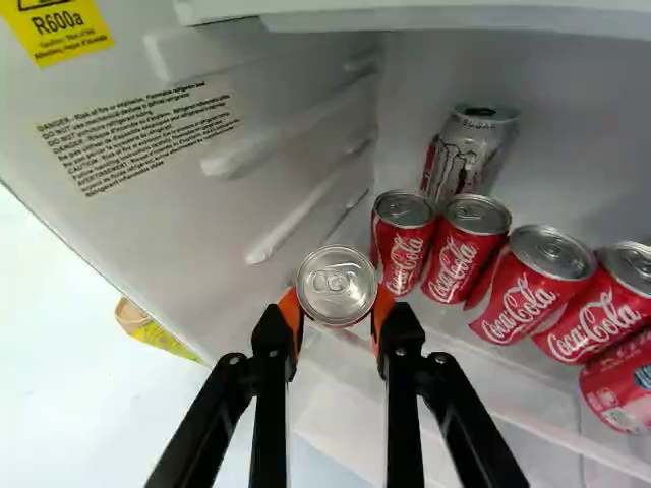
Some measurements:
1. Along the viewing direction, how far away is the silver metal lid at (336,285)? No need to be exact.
16 cm.
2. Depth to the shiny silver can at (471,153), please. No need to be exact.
22 cm.
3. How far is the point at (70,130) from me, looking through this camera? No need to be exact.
9 cm.
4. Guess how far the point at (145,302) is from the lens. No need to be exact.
15 cm.
